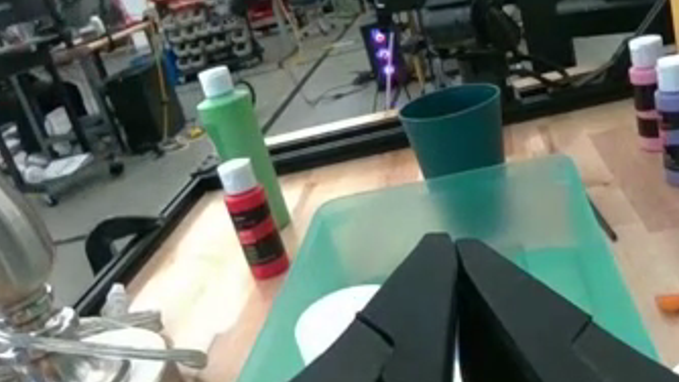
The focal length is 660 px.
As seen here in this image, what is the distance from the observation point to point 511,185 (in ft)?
1.60

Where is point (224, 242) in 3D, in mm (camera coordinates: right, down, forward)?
(-108, 48, 646)

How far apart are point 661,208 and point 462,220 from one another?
14.6 cm

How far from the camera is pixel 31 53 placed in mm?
3555

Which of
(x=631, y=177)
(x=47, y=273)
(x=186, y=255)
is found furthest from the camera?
(x=186, y=255)

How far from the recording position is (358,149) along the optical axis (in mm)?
769

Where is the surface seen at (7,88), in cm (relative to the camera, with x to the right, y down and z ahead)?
(-181.7, -57.0, 372.0)

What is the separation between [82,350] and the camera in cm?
37.9

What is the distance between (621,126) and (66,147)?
151.65 inches

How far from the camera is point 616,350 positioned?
6.7 cm

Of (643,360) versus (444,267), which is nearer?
(643,360)

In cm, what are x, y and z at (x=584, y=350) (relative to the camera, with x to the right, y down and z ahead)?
(2.5, 1.6, 6.7)

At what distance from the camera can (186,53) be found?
4.60 metres

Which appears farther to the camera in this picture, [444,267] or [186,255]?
[186,255]

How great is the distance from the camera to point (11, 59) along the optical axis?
138.92 inches

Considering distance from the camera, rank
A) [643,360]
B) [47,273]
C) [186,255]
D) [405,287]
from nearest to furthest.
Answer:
[643,360] → [405,287] → [47,273] → [186,255]

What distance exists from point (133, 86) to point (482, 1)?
3262 mm

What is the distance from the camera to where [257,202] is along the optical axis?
538 millimetres

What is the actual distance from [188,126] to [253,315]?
3.51 m

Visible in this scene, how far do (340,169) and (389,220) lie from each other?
24.1cm

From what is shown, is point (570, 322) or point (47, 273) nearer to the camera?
point (570, 322)

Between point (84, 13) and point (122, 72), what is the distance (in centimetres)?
94.7

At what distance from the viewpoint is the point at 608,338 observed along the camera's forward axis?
69mm
